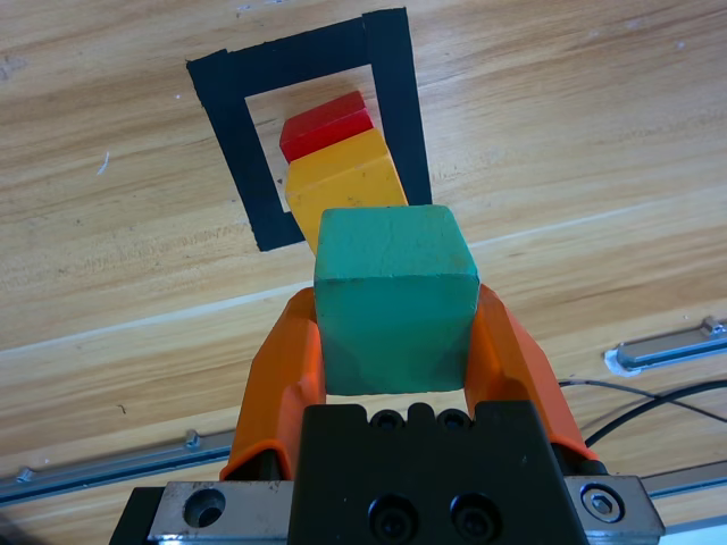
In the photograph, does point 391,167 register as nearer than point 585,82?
Yes

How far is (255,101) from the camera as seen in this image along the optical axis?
0.214m

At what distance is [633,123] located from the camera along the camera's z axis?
9.27 inches

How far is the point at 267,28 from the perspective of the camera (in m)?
0.198

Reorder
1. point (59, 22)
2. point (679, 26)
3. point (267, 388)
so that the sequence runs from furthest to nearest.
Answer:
point (679, 26)
point (59, 22)
point (267, 388)

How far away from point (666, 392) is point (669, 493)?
135 mm

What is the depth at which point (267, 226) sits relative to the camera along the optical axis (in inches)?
9.87

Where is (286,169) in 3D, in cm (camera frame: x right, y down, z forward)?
(-4.0, -5.6, 23.4)

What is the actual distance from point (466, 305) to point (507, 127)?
6.14 inches

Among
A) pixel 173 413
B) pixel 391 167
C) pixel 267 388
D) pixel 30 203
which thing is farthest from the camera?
pixel 173 413

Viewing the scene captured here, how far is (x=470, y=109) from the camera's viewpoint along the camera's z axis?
0.225 metres

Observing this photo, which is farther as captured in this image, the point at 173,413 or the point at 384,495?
the point at 173,413

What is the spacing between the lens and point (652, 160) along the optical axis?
0.248 m

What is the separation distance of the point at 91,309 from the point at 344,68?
0.675ft

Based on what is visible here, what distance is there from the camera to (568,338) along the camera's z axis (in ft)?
1.046

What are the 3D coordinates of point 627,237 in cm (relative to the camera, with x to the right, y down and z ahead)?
(16.5, -2.4, 27.5)

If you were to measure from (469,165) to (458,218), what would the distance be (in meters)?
0.032

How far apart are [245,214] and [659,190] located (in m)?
0.238

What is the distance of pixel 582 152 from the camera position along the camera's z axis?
24.2cm

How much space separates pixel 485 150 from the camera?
237 millimetres

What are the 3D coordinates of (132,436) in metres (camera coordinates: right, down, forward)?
(-0.174, 0.122, 0.335)

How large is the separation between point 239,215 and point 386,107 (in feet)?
0.319

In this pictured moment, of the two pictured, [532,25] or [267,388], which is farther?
[532,25]
